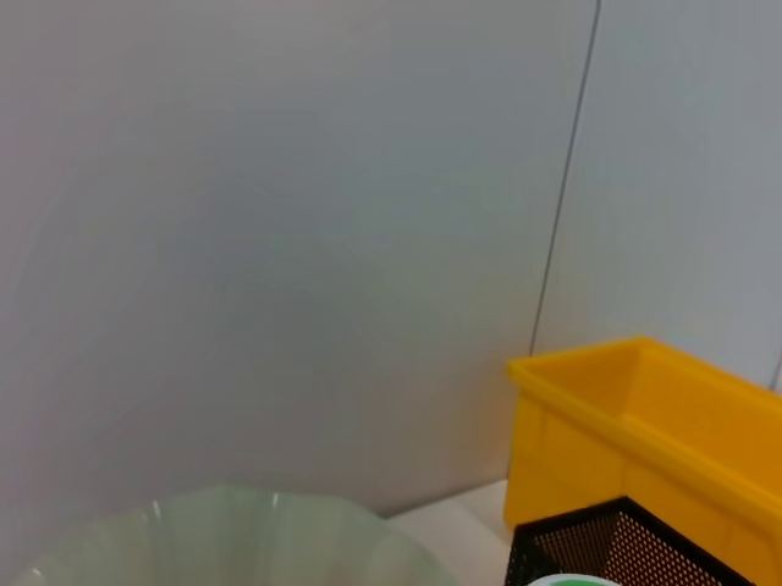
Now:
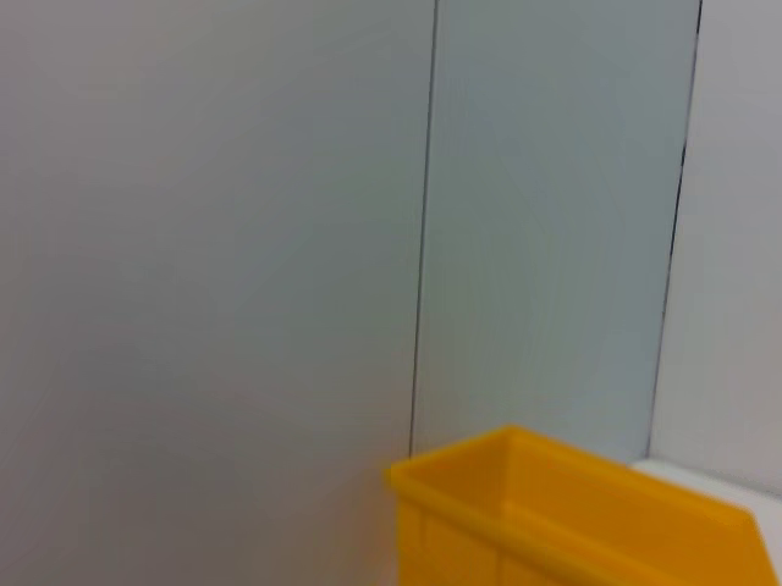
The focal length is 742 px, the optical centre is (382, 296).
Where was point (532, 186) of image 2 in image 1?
[702, 77]
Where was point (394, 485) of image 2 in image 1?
[516, 378]
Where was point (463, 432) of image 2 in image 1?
[588, 337]
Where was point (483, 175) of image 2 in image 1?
[652, 58]
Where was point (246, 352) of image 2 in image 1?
[382, 223]
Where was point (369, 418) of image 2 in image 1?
[495, 309]
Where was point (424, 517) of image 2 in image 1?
[545, 413]
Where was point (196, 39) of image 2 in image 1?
out of view
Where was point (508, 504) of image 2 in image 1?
[628, 415]
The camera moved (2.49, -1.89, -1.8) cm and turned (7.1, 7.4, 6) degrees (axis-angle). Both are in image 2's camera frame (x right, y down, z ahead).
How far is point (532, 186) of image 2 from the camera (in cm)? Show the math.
In image 1: (702, 77)
Lens distortion: small
Without the rotation = (702, 77) rotated by (-7.1, -7.4, -6) degrees = (568, 156)
Parallax in x = 568 − 532 = 36 px
Pixels from centre = 568 − 382 = 186 px
Depth = (focal length × move right − pixels from centre × move ahead) ÷ parallax = (742 × 2.49 − 186 × (-1.8)) ÷ 36 = (1847.58 − (-334.8)) ÷ 36 = 2182.38 ÷ 36 = 60.6 cm
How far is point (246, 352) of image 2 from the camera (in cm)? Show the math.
In image 1: (382, 223)
Lens distortion: small
Without the rotation = (382, 223) rotated by (-7.1, -7.4, -6) degrees = (283, 320)
Parallax in x = 283 − 246 = 37 px
Pixels from centre = 283 − 382 = -99 px
Depth = (focal length × move right − pixels from centre × move ahead) ÷ parallax = (742 × 2.49 − (-99) × (-1.8)) ÷ 37 = (1847.58 − 178.2) ÷ 37 = 1669.38 ÷ 37 = 45.1 cm
